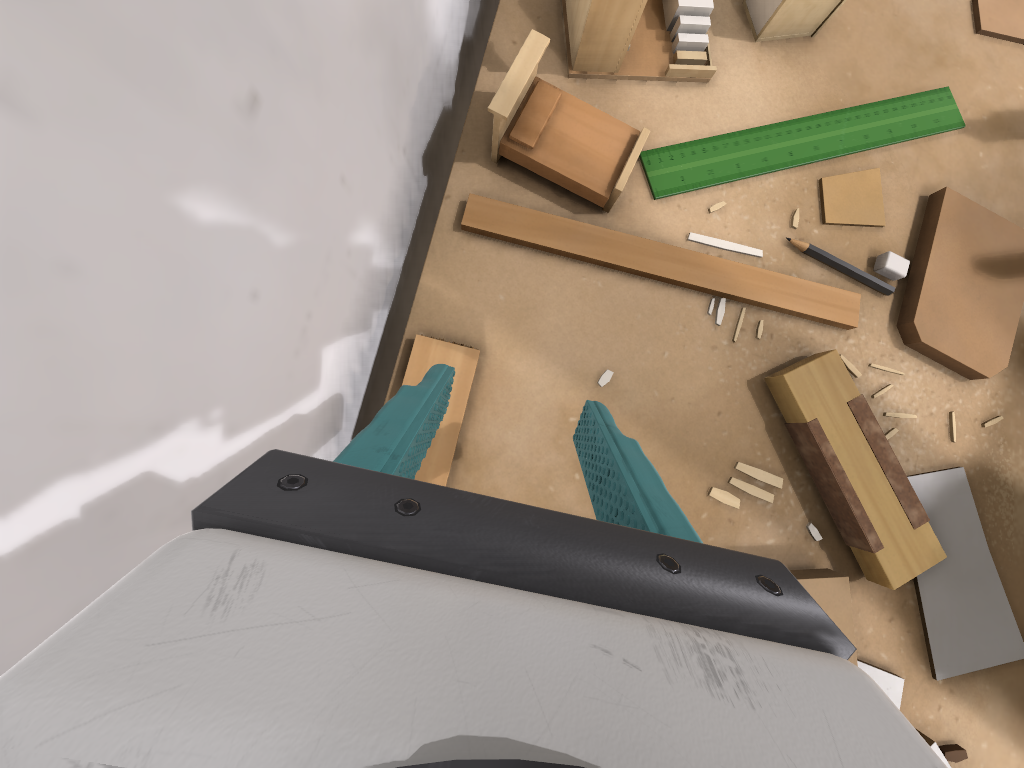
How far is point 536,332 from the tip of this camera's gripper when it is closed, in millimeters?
94

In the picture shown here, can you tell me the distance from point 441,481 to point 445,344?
92mm

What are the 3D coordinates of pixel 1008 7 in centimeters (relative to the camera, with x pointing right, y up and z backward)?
(47.4, 35.9, -34.3)

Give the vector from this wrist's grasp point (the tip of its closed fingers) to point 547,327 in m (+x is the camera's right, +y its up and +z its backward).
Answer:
(0.024, 0.052, -0.080)

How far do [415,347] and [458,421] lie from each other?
0.058 metres

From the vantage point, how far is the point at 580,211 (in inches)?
10.97

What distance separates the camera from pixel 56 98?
0.082 m

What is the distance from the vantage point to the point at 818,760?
0.139 ft

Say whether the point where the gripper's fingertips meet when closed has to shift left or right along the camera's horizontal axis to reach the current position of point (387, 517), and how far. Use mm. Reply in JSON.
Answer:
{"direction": "left", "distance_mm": 23}

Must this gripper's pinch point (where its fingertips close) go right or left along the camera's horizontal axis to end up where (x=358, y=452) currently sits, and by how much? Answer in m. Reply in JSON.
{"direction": "left", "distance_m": 0.042}

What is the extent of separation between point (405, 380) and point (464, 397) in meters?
0.041

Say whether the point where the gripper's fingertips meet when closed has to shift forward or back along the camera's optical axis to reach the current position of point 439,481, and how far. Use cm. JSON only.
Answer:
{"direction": "forward", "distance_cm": 5.1}

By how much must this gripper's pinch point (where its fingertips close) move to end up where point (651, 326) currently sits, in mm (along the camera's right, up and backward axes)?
(104, 54, -88)

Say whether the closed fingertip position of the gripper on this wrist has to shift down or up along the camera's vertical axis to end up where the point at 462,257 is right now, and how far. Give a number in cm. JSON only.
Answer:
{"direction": "up", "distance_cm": 10.4}

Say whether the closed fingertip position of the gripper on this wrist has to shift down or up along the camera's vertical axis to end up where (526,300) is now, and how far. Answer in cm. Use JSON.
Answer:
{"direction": "up", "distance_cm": 7.2}

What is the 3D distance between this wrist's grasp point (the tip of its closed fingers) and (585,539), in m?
0.118

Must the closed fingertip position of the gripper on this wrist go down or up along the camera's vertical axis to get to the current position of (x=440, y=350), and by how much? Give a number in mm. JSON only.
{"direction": "up", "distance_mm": 33}

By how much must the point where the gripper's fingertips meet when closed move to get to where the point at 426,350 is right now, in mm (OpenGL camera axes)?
(-60, 33, -60)

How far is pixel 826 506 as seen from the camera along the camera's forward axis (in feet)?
0.891

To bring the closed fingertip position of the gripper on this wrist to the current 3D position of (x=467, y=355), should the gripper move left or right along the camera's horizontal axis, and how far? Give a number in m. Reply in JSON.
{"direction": "left", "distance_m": 0.033}
